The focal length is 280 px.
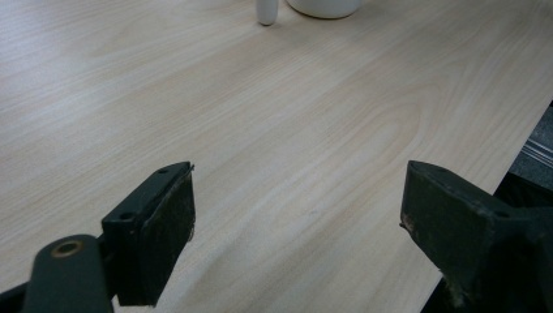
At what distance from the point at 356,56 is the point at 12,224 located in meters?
0.23

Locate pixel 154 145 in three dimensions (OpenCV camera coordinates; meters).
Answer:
(-0.067, -0.006, 0.154)

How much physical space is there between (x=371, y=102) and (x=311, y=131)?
5.0 centimetres

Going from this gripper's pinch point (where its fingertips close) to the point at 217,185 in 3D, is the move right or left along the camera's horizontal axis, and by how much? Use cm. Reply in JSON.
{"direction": "left", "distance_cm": 3.9}

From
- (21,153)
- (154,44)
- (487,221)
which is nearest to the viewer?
(487,221)

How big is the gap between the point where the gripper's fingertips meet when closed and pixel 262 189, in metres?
0.04

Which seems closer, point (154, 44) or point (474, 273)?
point (474, 273)

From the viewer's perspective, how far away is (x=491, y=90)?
203mm

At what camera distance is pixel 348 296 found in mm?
116

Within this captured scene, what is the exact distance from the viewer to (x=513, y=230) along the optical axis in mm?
61

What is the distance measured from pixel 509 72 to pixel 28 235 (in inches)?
12.56

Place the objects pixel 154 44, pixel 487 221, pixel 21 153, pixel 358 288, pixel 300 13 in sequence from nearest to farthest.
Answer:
pixel 487 221, pixel 358 288, pixel 21 153, pixel 154 44, pixel 300 13

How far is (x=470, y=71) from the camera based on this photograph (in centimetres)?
21.5

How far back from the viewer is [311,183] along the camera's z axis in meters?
0.15

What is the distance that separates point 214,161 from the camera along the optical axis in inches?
5.94

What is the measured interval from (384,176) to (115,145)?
146 millimetres

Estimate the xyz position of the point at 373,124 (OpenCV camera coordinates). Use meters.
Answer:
(0.060, -0.020, 0.175)

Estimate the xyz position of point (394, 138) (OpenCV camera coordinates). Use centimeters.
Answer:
(7.1, -1.1, 16.9)

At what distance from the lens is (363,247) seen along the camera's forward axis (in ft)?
0.42

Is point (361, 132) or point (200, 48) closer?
point (361, 132)

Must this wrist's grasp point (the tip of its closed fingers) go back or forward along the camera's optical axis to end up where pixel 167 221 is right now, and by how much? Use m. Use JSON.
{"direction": "back", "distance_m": 0.037}

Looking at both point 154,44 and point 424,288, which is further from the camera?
point 154,44

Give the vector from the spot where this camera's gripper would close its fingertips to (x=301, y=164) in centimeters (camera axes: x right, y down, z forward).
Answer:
(0.4, -0.3, 4.0)

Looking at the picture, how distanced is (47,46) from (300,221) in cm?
21.6

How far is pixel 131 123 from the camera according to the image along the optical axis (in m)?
0.16

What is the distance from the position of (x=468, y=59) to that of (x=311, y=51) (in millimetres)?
128

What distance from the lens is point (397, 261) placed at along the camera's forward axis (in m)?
0.13
